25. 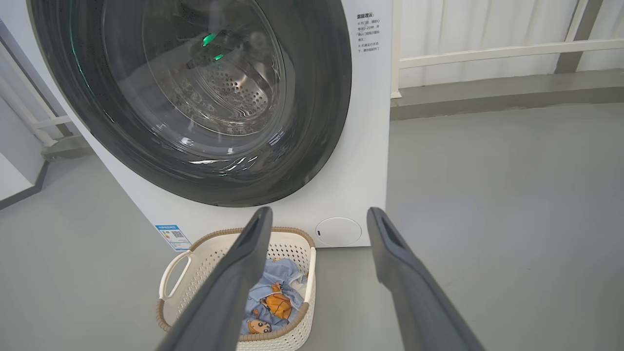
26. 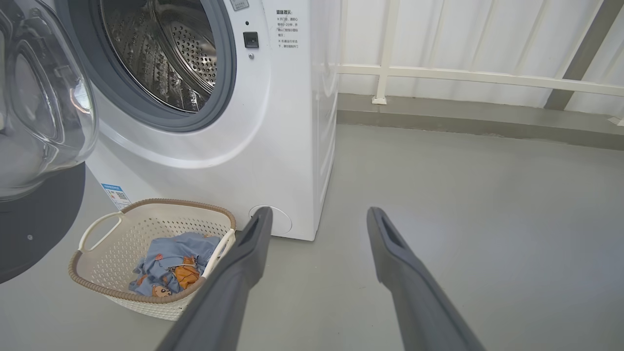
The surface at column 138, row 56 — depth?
48.7 cm
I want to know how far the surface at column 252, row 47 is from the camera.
34.7 cm
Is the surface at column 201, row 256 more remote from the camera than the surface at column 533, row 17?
no
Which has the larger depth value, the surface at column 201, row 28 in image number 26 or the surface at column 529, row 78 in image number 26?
the surface at column 529, row 78 in image number 26
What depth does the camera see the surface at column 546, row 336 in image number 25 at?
37.8 cm
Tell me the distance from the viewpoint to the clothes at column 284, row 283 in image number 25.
44.7 cm
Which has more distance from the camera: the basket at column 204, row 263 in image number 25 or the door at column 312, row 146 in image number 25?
the basket
